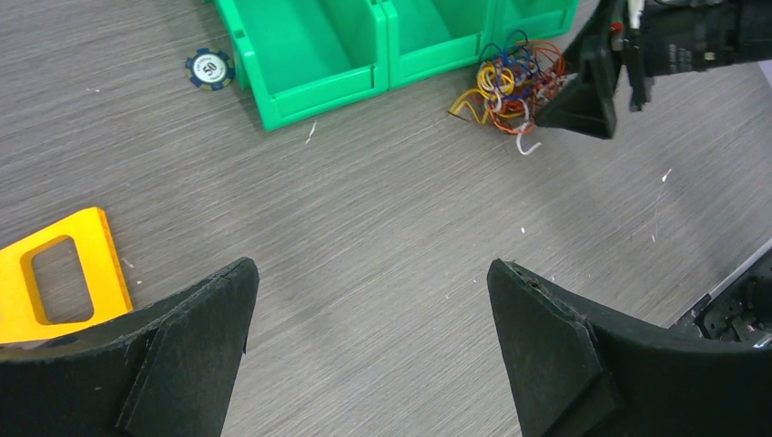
**If the gripper moves 880 mm in the direction it points, is it still short of the green plastic divided bin located at (441, 29), or not? Reply YES or NO.**
NO.

**For the next grasp on the green plastic divided bin located at (441, 29), shift left or shift right?**
right

